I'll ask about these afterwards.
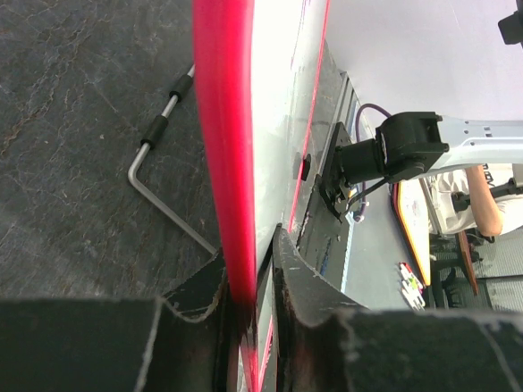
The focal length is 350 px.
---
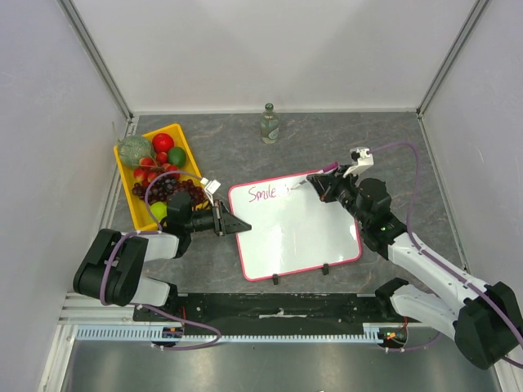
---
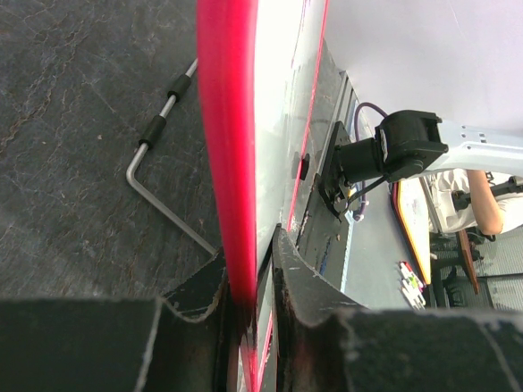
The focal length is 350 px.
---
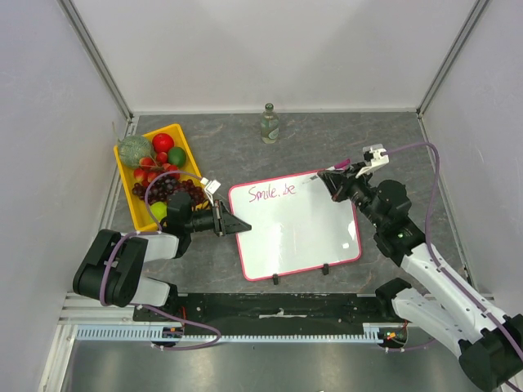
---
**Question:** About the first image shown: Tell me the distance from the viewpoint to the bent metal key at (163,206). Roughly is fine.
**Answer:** Its depth is about 241 mm.

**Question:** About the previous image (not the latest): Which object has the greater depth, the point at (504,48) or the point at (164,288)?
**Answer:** The point at (504,48) is the farther one.

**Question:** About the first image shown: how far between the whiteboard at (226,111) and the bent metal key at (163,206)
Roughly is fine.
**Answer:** They're about 199 mm apart.

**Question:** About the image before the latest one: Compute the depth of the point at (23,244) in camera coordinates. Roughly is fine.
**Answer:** It's 164 mm away.

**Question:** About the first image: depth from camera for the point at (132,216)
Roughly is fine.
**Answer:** 219 mm or so.

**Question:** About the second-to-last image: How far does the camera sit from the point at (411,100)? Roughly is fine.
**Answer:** Roughly 783 mm from the viewpoint.

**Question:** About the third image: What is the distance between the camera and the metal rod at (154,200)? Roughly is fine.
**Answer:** About 236 mm.

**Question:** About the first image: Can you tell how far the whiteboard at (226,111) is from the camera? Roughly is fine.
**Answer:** Depth: 53 mm.

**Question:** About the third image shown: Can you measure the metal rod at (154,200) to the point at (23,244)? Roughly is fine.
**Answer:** roughly 85 mm

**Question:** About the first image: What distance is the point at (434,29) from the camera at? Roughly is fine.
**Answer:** Around 673 mm.

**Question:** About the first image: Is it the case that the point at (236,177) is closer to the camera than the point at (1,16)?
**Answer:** Yep.

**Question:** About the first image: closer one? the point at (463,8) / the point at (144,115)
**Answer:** The point at (144,115) is in front.

